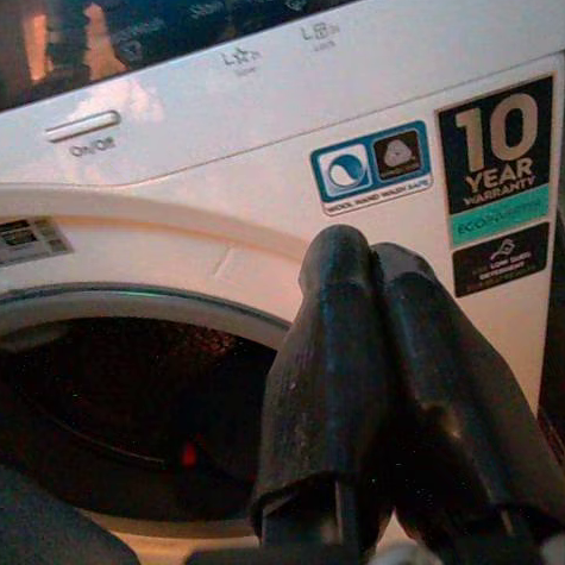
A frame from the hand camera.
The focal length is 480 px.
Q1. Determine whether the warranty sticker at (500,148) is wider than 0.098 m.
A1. no

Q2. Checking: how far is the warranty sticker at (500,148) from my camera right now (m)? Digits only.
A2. 0.205

